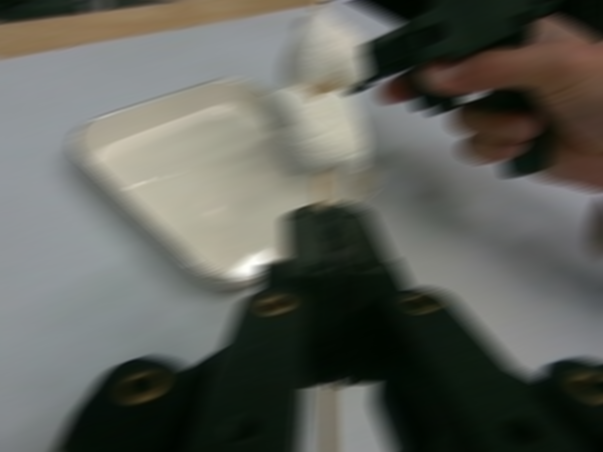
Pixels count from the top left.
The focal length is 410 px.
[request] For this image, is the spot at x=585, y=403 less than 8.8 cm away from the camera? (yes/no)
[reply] yes
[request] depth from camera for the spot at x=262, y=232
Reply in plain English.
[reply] The depth at the spot at x=262, y=232 is 24.1 cm.
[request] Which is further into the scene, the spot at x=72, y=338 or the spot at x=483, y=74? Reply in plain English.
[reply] Between the spot at x=483, y=74 and the spot at x=72, y=338, the one that lies farther from the camera is the spot at x=483, y=74.
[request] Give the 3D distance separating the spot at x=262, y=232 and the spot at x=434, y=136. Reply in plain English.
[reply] The 3D distance between the spot at x=262, y=232 and the spot at x=434, y=136 comes to 20.9 cm.
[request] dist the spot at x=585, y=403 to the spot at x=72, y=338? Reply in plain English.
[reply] The vector from the spot at x=585, y=403 to the spot at x=72, y=338 has a length of 18.4 cm.
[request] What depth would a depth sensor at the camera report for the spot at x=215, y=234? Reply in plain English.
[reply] From the viewpoint of this photo, the spot at x=215, y=234 is 23.2 cm away.
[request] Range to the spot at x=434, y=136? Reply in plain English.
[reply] In camera coordinates, the spot at x=434, y=136 has a depth of 37.0 cm.
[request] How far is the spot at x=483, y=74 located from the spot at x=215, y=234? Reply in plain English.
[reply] The estimated distance from the spot at x=215, y=234 to the spot at x=483, y=74 is 16.3 cm.
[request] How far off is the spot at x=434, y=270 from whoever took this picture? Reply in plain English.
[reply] The camera sees the spot at x=434, y=270 at a depth of 25.8 cm.
